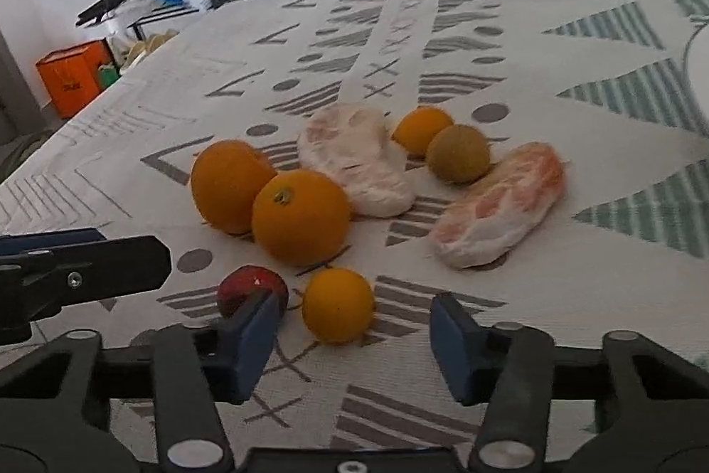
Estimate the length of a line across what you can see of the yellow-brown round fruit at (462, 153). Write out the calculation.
Actual size ≈ 2.7 cm
Opposite edges: (430, 169), (487, 141)
Size in pixels = sqrt((487 - 430)^2 + (169 - 141)^2) = 64 px
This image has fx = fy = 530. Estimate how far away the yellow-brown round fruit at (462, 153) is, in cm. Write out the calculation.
Depth = focal length * actual size / size in pixels = 530 * 2.7 / 64 = 22.4 cm
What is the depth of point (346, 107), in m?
0.275
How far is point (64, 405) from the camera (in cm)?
6.2
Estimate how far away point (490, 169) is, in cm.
22.0
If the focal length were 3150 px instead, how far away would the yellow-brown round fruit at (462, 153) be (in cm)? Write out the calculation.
Depth = focal length * actual size / size in pixels = 3150 * 2.7 / 64 = 132.9 cm
